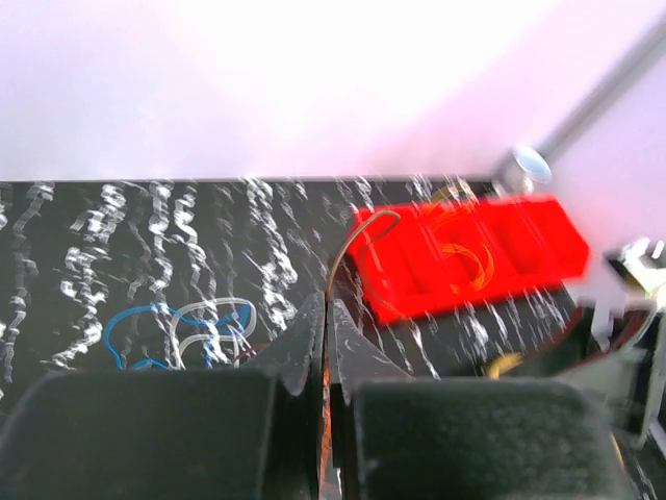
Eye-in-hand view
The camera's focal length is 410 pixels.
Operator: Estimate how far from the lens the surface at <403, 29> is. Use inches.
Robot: around 22.0 in
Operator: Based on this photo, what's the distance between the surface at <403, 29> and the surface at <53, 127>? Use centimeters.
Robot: around 49.8 cm
